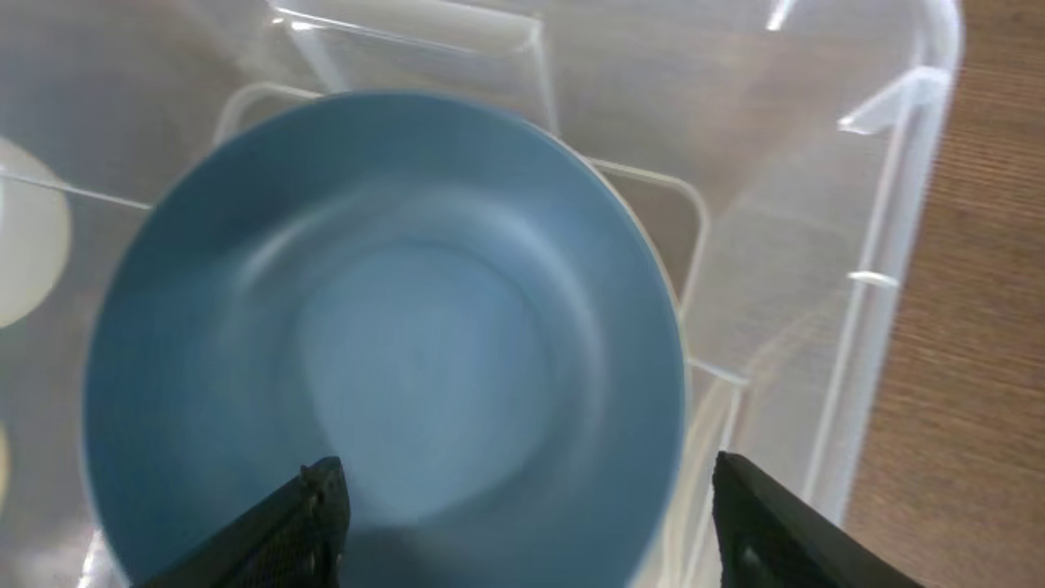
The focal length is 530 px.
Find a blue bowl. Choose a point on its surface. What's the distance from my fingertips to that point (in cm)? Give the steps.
Where the fingertips would meet: at (516, 486), depth ≈ 9.5 cm
Blue bowl: at (384, 342), depth ≈ 22.0 cm
Forward = object depth − fingertip depth = 22.0 − 9.5 = 12.5 cm
Right of the fingertips ≈ -5.5 cm
Down from the fingertips ≈ -1.4 cm
Total distance = √(forward² + right² + down²) = √(12.5² + (-5.5)² + (-1.4)²) = 13.7 cm
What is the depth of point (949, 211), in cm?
23.0
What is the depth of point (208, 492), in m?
0.207
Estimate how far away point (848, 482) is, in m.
0.223
